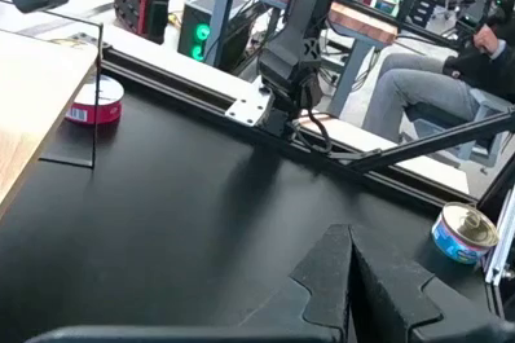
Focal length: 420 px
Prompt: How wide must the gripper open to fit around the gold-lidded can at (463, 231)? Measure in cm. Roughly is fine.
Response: 8 centimetres

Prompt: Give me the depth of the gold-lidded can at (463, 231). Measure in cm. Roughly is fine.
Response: 59 centimetres

